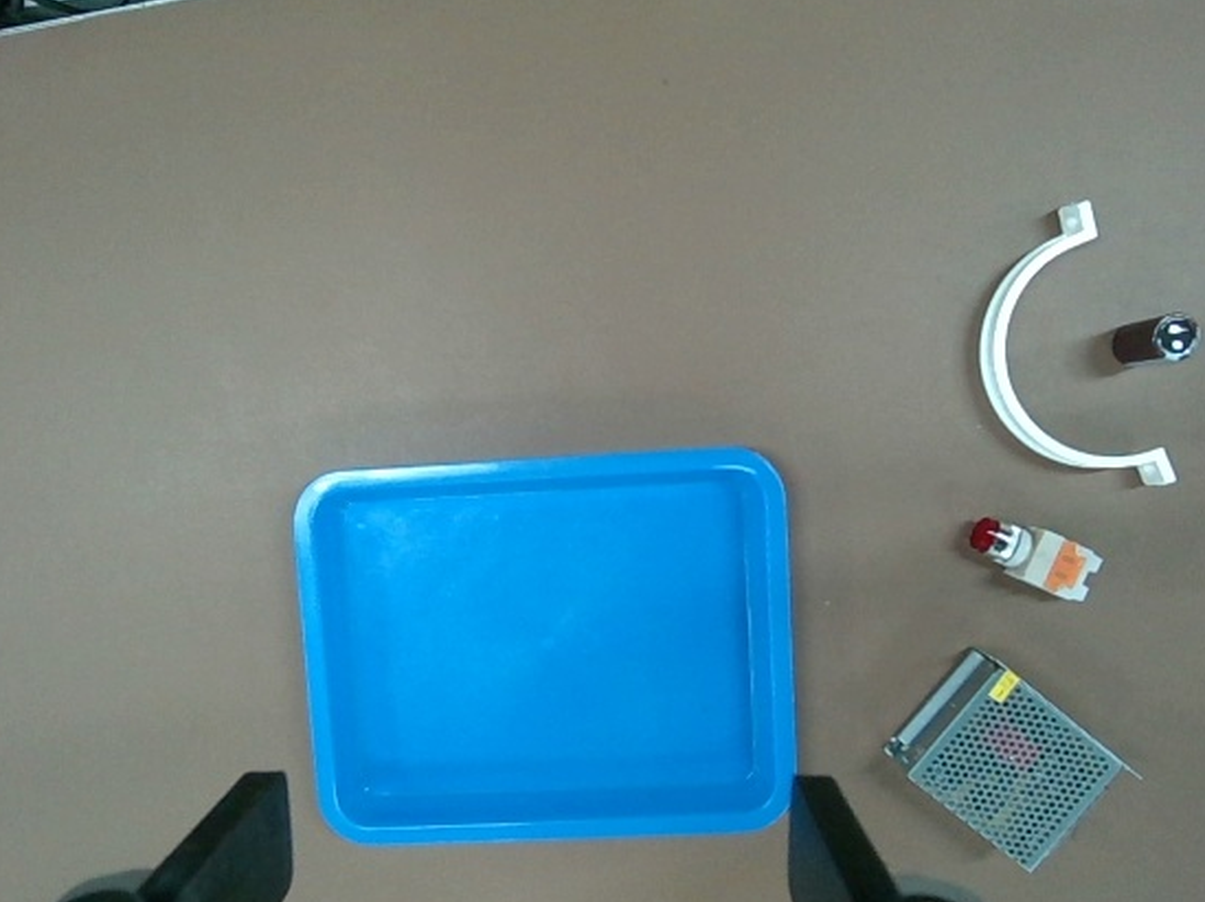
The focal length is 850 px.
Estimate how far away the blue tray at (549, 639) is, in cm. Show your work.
Physical size ~ 33.3 cm
Opposite edges: (307, 665), (789, 636)
Size in the image = sqrt((789 - 307)**2 + (665 - 636)**2) = 483 px
Distance from the camera = focal length * physical size / size in the image = 850 * 33.3 / 483 = 58.6 cm
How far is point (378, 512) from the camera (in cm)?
60.5
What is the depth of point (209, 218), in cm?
59.9
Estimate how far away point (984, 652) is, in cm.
59.8
